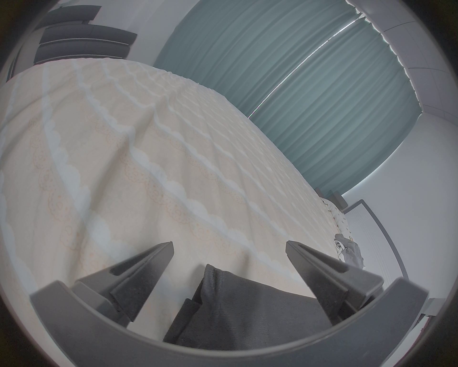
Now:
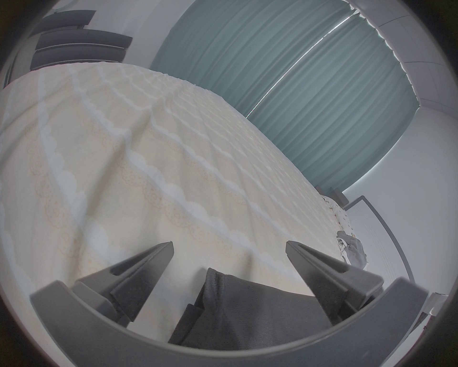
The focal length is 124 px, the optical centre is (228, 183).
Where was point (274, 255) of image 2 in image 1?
[271, 255]
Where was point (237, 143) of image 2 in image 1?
[238, 143]
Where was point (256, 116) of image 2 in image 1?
[258, 117]
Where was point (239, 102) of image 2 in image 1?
[241, 102]
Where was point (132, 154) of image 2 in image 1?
[136, 151]
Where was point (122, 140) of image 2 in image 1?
[126, 137]
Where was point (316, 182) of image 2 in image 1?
[316, 184]
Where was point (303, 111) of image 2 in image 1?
[305, 113]
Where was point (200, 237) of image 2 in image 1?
[200, 234]
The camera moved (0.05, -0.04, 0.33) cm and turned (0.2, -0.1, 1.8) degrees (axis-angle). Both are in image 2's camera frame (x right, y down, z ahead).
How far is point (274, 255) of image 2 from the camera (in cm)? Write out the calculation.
Match in image 1: (271, 255)
Lens distortion: too large to triangulate
Estimated depth ≈ 15.4 cm
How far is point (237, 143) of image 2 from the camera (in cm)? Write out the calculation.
Match in image 1: (238, 143)
Lens distortion: small
Without the rotation = (238, 143) rotated by (-0.2, 0.1, -1.8) degrees = (237, 143)
Parallax in x = 237 - 237 = 0 px, too small to triangulate
Estimated depth ≈ 34.7 cm
